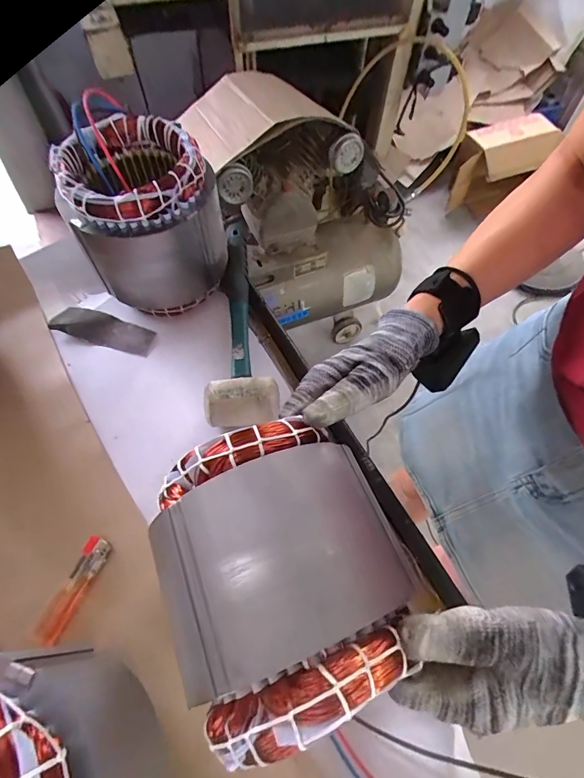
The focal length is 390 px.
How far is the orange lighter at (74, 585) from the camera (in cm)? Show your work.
Edges: (105, 538), (41, 645)
True span ≈ 10.3 cm
Apparent span = √((105 − 41)² + (645 − 538)²) = 125 px
Depth = focal length × true span ÷ apparent span = 390 × 10.3 ÷ 125 = 32.1 cm
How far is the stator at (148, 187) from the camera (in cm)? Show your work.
Edges: (82, 94), (208, 297)
True span ≈ 26.8 cm
Apparent span = √((208 − 82)² + (297 − 94)²) = 239 px
Depth = focal length × true span ÷ apparent span = 390 × 26.8 ÷ 239 = 43.7 cm
